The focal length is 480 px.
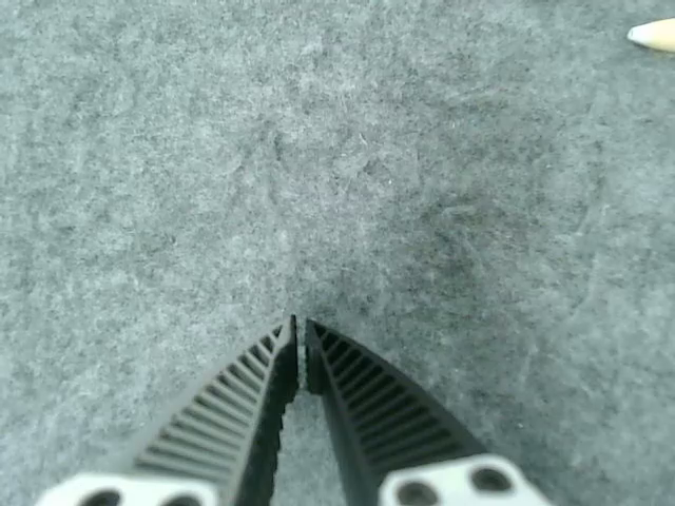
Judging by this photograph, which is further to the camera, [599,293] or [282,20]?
[282,20]

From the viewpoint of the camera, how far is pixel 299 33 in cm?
17.2

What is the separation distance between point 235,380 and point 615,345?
115 mm

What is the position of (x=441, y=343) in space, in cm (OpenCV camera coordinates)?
(3.3, 2.8, 14.7)

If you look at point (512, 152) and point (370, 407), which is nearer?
point (370, 407)

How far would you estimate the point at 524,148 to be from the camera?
6.35 inches

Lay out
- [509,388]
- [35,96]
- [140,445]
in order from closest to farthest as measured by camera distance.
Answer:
[140,445]
[509,388]
[35,96]

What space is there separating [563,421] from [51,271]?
0.165 metres

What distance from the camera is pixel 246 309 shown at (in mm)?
150

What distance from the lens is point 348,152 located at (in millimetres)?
162

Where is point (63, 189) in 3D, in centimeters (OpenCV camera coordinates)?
(-9.1, -2.1, 16.0)

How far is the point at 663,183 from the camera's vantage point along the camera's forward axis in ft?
0.518

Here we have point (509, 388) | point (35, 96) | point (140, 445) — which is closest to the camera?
point (140, 445)

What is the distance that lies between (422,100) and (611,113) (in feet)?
0.212

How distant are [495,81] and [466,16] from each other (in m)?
0.028

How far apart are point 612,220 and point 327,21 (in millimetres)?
120

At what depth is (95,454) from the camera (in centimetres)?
14.1

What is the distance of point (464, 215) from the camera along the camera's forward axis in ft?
0.513

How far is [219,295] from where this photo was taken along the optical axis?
0.151 meters

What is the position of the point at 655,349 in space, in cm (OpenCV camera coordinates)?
(9.8, 2.9, 14.6)

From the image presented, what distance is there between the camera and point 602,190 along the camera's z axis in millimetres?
158

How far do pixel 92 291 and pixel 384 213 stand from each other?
0.097 metres
